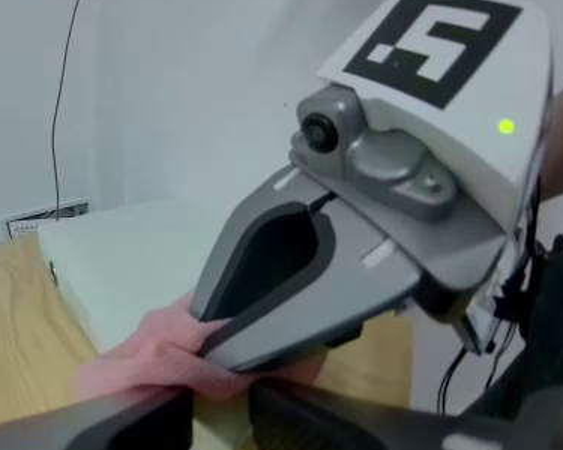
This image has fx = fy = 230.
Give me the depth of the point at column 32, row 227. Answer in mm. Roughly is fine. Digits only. 427
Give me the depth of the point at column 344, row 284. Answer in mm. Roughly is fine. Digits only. 102
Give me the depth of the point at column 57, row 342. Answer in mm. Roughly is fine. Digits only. 118
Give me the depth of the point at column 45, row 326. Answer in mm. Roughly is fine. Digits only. 125
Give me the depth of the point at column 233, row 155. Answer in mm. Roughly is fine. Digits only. 489
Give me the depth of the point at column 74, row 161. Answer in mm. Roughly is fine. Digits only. 531
